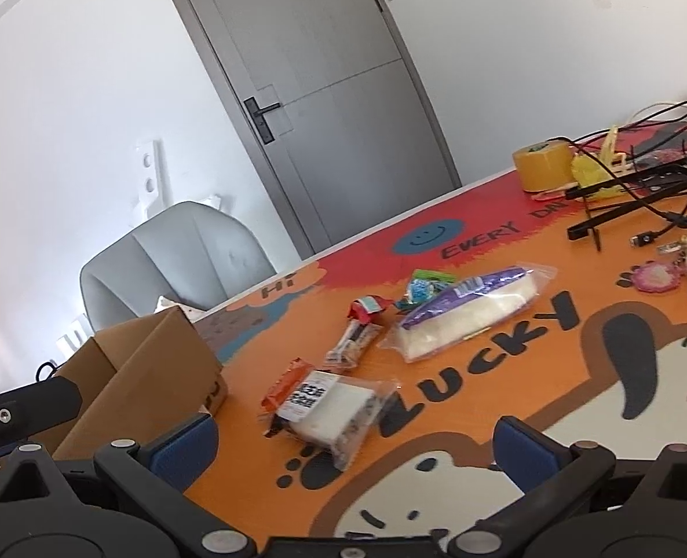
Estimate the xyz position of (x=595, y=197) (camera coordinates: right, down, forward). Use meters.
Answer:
(0.285, -0.099, 0.428)

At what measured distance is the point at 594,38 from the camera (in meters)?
0.715

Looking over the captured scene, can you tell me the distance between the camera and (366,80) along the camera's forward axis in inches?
75.23

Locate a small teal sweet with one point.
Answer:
[425, 286]

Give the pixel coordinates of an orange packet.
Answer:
(286,387)

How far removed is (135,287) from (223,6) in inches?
58.52

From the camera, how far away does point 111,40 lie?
5.386 ft

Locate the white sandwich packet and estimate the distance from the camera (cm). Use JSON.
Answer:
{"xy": [326, 404], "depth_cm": 28.1}

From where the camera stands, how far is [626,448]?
17.6cm

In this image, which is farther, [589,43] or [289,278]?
[589,43]

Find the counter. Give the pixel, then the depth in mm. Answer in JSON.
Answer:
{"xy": [544, 396], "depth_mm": 237}

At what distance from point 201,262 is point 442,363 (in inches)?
35.05

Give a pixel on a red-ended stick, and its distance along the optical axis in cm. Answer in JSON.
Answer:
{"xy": [361, 323], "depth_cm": 37.3}

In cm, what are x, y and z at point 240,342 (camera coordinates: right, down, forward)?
(-12.2, 7.5, 50.0)

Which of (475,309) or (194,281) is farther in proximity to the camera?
(194,281)

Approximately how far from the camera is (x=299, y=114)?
1923 millimetres

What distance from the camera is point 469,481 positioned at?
208 millimetres

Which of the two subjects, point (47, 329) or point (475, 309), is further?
point (47, 329)

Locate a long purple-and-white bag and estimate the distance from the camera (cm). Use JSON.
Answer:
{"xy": [463, 309], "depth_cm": 30.9}

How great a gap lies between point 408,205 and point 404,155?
254 millimetres

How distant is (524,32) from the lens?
3.122 feet

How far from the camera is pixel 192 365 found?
35.8 cm

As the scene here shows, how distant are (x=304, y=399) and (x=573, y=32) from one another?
38.52 inches
